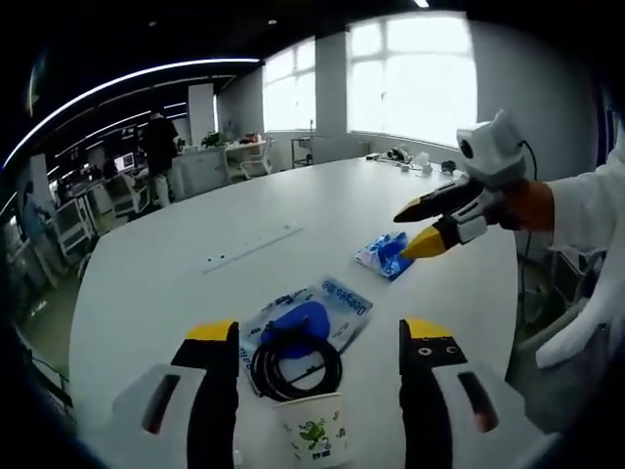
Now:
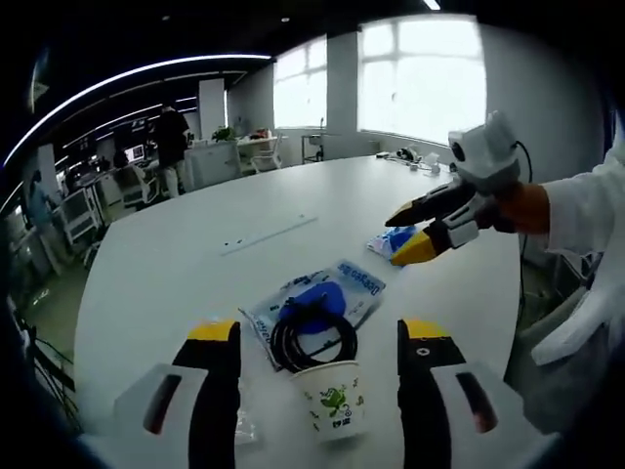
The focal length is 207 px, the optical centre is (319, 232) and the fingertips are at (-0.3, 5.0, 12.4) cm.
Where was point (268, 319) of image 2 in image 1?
[248, 343]
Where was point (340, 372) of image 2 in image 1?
[319, 406]
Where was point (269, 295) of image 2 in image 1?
[250, 317]
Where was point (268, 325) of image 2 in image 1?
[249, 350]
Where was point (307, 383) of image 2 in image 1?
[286, 413]
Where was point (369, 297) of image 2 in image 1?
[355, 318]
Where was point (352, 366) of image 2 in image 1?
[332, 399]
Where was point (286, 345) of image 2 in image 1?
[267, 370]
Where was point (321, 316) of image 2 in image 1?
[304, 339]
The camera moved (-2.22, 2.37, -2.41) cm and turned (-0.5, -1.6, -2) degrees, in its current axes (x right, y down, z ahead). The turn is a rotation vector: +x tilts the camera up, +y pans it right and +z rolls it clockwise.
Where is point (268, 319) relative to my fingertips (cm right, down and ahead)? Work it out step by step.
Same point in image 1: (248, 343)
Lens distortion: too large to triangulate
Estimated depth ≈ 28.1 cm
Right of the camera ≈ -7.6 cm
Down from the camera ≈ 12.8 cm
From the fingertips = (right, down, depth) - fingertips = (-7.6, 12.8, 28.1) - (-0.3, 5.0, 12.4) = (-7.3, 7.8, 15.7) cm
Between the fingers? no
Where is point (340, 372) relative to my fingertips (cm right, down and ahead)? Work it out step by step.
Same point in image 1: (319, 406)
Lens distortion: too large to triangulate
Estimated depth ≈ 16.7 cm
Right of the camera ≈ 2.0 cm
Down from the camera ≈ 13.6 cm
From the fingertips = (right, down, depth) - fingertips = (2.0, 13.6, 16.7) - (-0.3, 5.0, 12.4) = (2.3, 8.6, 4.3) cm
Between the fingers? no
